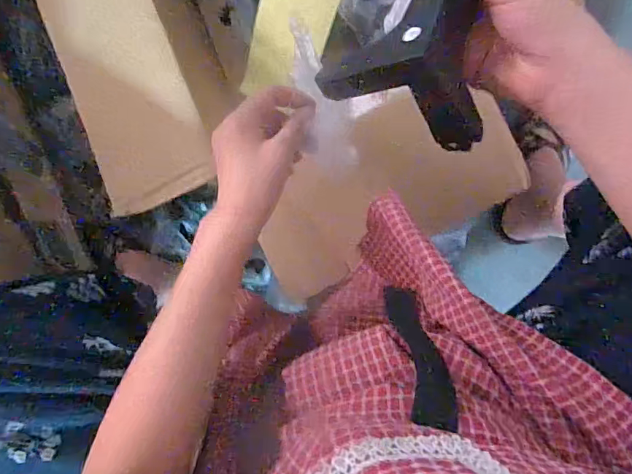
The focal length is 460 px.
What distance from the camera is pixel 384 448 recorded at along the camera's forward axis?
10.45 inches

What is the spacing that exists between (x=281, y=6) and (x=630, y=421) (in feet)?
2.334

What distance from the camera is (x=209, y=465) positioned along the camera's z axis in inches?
14.76

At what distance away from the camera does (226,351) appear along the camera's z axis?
397 mm

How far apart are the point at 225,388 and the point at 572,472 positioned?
25.5 centimetres

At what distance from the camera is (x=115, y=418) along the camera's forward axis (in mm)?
345

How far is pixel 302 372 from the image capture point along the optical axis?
38.3 cm

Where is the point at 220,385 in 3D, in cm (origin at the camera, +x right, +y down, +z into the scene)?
(-8.2, 12.5, 39.0)

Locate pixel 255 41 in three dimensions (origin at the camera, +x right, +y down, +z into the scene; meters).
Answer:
(-0.108, -0.340, 0.784)

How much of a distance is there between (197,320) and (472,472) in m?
0.231

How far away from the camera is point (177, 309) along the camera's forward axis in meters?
0.373

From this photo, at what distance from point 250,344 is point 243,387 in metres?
0.037

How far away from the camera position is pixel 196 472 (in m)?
0.368

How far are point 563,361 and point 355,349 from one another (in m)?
0.154

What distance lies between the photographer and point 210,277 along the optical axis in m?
0.384

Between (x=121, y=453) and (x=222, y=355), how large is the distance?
0.101 metres

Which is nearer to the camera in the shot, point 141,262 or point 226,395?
point 226,395

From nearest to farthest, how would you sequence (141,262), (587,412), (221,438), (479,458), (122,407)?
1. (479,458)
2. (587,412)
3. (122,407)
4. (221,438)
5. (141,262)

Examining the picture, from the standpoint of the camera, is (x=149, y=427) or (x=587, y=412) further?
(x=149, y=427)

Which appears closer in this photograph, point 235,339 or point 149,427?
point 149,427

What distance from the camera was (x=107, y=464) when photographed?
332mm

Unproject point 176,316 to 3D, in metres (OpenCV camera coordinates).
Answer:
(-0.114, 0.064, 0.372)

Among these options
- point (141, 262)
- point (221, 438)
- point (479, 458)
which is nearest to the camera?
point (479, 458)
